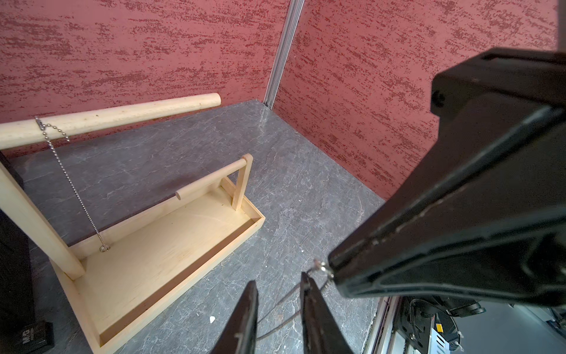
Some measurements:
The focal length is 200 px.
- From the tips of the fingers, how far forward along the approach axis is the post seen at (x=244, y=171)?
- about 29.1 centimeters
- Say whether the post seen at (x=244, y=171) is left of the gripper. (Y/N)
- Y
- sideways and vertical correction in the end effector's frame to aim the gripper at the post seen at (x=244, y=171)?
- left by 7.0 centimeters, down by 8.1 centimeters
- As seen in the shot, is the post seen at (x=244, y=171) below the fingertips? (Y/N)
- N
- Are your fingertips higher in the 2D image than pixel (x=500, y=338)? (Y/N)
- Y
